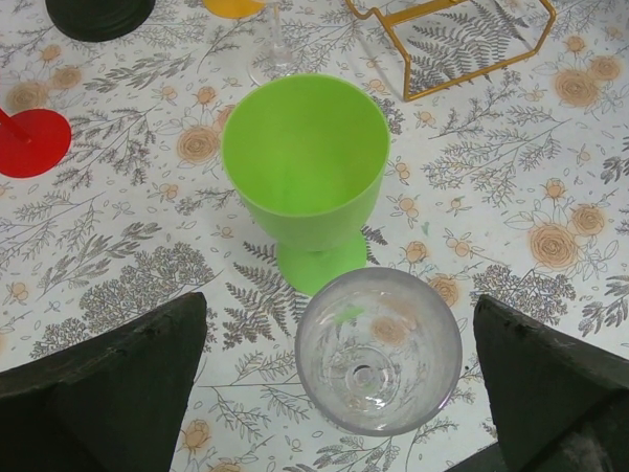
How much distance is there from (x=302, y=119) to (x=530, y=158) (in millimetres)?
244

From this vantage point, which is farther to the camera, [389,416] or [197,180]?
[197,180]

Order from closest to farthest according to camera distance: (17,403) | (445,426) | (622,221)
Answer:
(17,403)
(445,426)
(622,221)

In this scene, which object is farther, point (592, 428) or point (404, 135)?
point (404, 135)

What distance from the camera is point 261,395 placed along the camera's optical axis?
1.108ft

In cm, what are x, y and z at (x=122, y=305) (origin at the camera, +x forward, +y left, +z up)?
(37.1, 15.4, -5.6)

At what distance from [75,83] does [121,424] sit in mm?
455

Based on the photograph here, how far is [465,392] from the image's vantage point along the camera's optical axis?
32.8cm

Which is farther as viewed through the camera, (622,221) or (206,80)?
(206,80)

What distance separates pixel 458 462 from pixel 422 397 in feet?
0.714

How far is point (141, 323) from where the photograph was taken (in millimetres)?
113

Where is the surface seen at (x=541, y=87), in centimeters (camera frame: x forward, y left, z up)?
(42.6, -22.2, 14.5)

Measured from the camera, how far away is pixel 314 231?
232 mm

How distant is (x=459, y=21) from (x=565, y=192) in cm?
21.3

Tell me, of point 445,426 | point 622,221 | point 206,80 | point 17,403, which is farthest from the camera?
point 206,80

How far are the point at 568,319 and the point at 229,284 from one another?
27.4 cm

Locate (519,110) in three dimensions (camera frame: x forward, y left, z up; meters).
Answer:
(0.418, -0.196, 0.120)

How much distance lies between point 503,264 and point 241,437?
247 millimetres

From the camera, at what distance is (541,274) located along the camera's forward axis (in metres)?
0.357

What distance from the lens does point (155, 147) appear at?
42.6 cm

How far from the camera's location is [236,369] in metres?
0.346

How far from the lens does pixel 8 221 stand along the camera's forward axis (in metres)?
0.407

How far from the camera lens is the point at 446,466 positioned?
0.310 meters
